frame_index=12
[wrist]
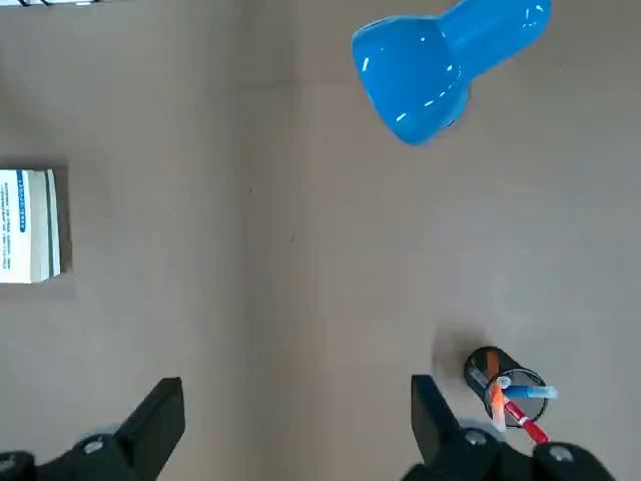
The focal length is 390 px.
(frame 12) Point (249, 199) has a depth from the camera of 61.1 cm.
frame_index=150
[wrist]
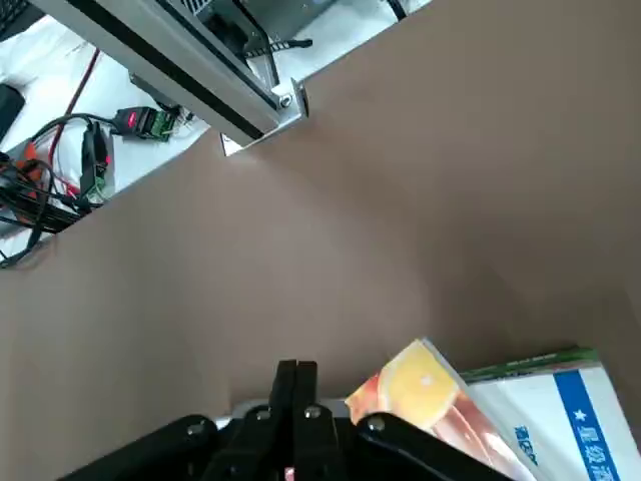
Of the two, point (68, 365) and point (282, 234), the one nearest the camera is point (282, 234).
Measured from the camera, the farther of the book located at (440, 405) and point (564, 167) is point (564, 167).
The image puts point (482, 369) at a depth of 20.3 cm.
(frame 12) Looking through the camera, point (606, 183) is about 60.1 cm away.
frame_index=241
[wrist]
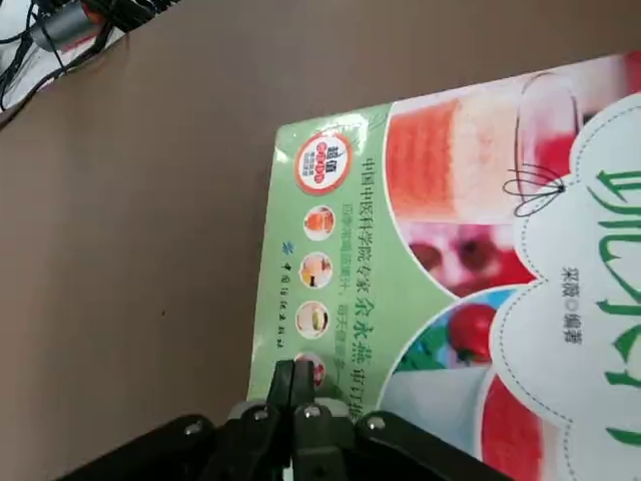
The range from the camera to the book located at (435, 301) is 14.9 cm.
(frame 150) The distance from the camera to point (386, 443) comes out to 9.6 cm.
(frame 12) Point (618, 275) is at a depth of 61.4 cm.
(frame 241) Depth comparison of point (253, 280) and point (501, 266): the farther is point (253, 280).
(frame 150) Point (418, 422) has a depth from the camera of 16.1 cm.
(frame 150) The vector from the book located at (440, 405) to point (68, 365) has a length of 37.2 cm.
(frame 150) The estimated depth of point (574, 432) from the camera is 14.5 cm.
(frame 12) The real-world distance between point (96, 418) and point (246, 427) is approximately 25.4 cm.
